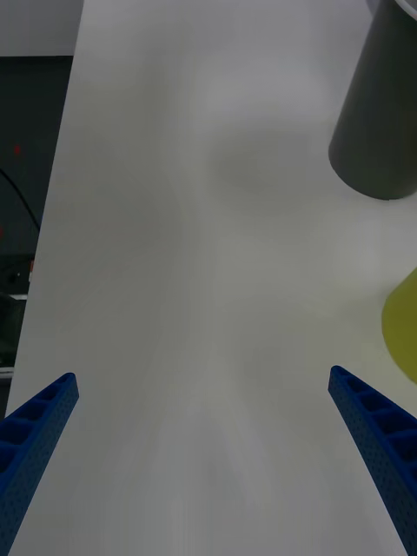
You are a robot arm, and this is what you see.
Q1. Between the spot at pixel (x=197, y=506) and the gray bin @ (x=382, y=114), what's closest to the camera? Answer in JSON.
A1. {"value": "spot at pixel (x=197, y=506)"}

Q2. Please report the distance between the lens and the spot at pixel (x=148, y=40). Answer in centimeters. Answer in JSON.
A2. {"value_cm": 60.4}

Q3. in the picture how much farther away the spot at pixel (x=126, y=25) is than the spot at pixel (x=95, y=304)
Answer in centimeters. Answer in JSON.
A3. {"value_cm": 22.8}

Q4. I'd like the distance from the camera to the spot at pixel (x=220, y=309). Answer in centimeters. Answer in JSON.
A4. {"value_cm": 40.3}

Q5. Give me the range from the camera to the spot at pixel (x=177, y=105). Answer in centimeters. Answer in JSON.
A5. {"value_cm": 54.6}

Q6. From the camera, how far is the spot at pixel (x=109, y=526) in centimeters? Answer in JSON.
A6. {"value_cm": 30.3}

